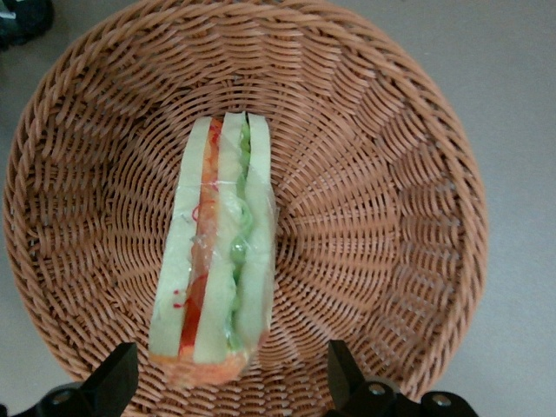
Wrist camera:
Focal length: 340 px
Between the reddish-brown wicker basket at pixel (382, 200) and the sandwich at pixel (217, 252), the more distant from the lens is the reddish-brown wicker basket.
Along the camera's viewing axis, the surface at (56, 98) is 19.1 centimetres out.
Looking at the surface at (23, 236) and the surface at (498, 329), the one further back is the surface at (498, 329).
The range from the camera to the surface at (204, 398) is 25.0 centimetres.
The estimated distance from the surface at (56, 98) to the reddish-brown wicker basket at pixel (382, 200) is 20.7 centimetres.
Between the surface at (453, 397) and the surface at (482, 177), the lens is nearest to the surface at (453, 397).
